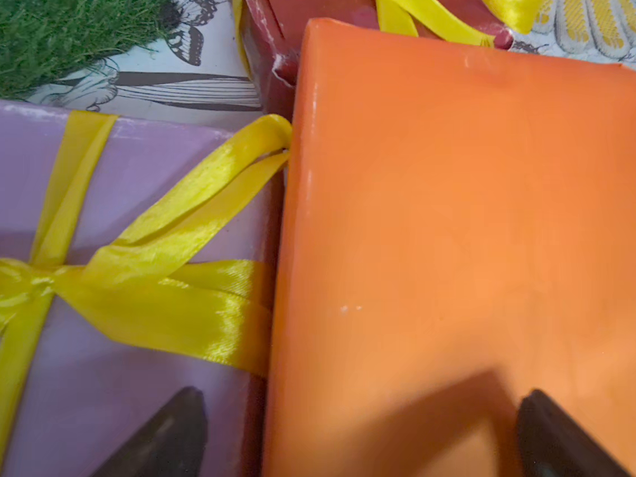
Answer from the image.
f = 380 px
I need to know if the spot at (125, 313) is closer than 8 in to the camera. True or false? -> true
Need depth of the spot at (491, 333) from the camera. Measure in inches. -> 3.8 in
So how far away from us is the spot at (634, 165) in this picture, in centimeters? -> 11.7 cm
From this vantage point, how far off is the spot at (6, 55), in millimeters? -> 230 mm
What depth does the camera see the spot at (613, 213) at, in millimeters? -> 110 mm
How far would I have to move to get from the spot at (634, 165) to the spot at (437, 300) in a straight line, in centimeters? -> 9.0 cm
